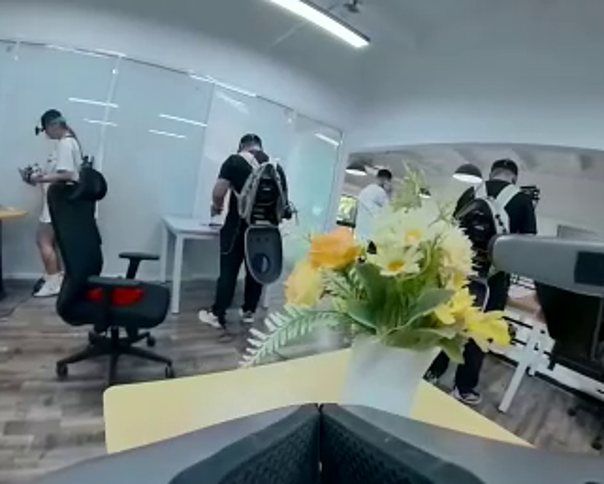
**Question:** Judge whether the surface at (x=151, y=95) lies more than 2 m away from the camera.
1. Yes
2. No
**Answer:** 1.

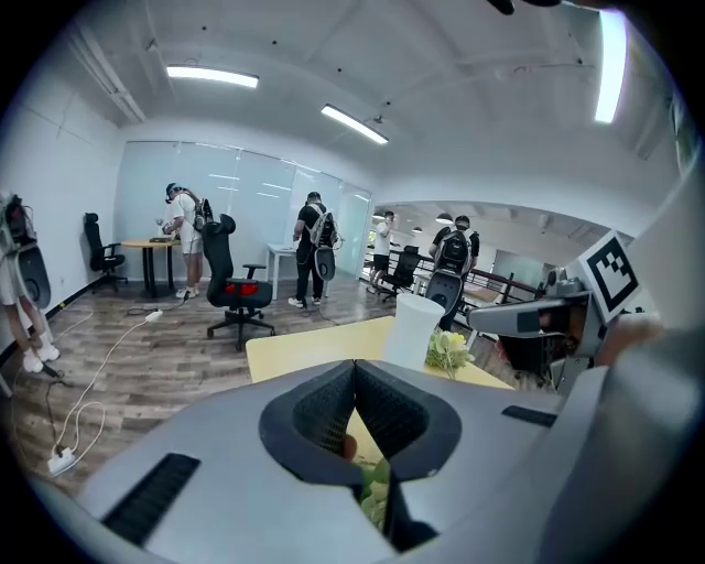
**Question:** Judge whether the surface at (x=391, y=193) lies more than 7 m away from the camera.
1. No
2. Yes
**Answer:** 1.

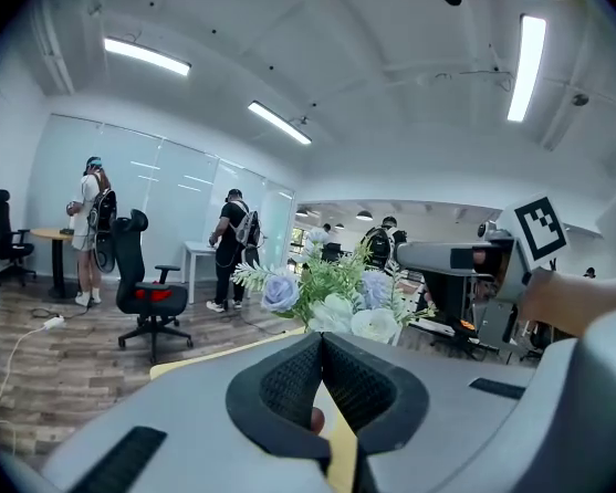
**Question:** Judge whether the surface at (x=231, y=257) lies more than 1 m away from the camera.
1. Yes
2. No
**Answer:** 1.

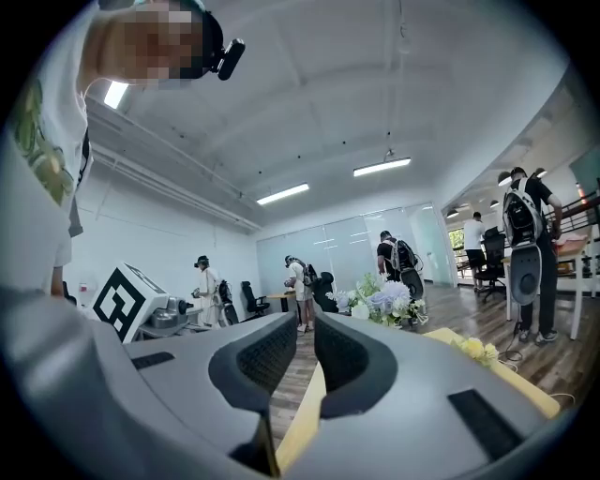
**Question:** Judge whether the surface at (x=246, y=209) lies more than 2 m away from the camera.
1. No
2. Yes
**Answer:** 2.

